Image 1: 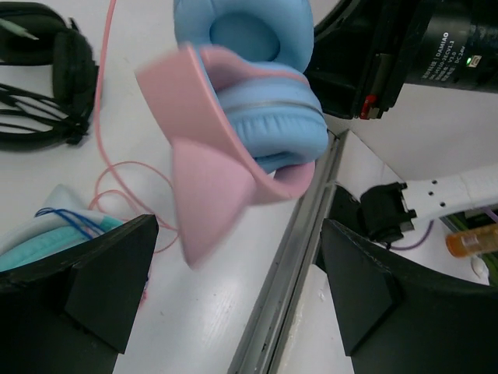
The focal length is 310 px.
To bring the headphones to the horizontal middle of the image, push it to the right.
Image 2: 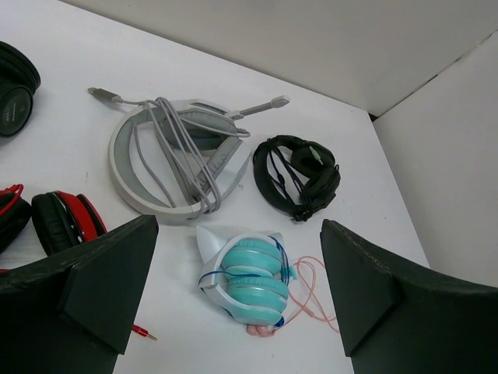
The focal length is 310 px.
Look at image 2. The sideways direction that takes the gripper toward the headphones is left.
